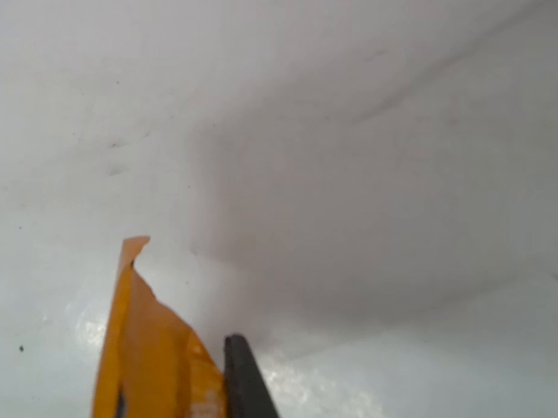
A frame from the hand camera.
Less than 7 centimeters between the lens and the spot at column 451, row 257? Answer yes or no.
no
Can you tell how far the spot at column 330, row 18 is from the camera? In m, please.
approximately 0.102 meters
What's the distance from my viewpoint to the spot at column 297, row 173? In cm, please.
approximately 11.2 centimeters
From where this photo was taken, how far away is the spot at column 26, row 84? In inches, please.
approximately 4.3 inches
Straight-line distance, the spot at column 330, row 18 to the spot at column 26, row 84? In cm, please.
approximately 9.2 centimeters
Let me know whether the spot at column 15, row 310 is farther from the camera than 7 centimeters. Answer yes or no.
yes
